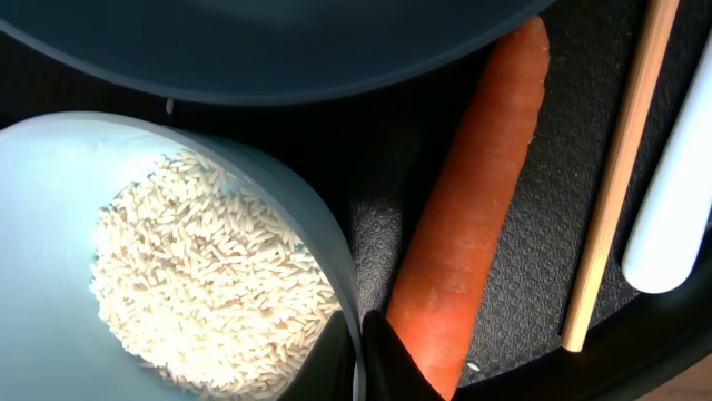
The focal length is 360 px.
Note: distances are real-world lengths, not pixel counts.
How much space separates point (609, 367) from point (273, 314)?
0.120m

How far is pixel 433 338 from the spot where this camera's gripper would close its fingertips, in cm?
3.3

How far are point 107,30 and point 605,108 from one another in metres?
0.143

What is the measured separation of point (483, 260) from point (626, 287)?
61 mm

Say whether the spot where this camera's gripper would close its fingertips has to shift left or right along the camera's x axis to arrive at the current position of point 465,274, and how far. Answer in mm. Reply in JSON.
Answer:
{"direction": "right", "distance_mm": 34}

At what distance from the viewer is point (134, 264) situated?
11.1 centimetres

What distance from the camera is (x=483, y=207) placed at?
10.9 centimetres

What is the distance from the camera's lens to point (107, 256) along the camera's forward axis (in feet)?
0.369

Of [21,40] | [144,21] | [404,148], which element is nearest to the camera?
[21,40]

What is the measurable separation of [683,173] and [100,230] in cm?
18.3

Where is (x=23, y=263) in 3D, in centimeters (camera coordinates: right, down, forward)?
(-9.8, 1.8, 10.4)

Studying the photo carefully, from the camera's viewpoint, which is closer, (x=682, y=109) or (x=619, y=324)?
(x=682, y=109)

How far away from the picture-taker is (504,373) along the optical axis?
14.2 cm

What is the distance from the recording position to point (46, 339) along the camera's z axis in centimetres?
11.3

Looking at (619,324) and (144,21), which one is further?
(619,324)

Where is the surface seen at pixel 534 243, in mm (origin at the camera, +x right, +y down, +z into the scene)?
(62, 15, 127)

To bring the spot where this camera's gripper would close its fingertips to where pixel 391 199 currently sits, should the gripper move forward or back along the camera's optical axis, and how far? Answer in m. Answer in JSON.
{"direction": "forward", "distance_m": 0.032}

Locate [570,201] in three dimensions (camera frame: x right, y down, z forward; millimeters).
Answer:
(71, 0, 122)

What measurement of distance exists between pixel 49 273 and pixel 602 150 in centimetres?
17.7

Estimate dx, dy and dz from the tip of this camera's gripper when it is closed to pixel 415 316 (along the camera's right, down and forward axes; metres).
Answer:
(0.019, 0.004, 0.021)

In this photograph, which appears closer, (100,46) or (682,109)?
(100,46)

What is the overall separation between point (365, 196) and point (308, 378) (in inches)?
2.94

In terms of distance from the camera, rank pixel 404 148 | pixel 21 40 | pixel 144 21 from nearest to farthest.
pixel 21 40 → pixel 144 21 → pixel 404 148

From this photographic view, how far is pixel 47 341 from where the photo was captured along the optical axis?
0.373 ft

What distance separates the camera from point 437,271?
0.369 feet

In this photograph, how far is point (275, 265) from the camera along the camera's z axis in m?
0.108

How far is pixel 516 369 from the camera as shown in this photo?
14.0 cm
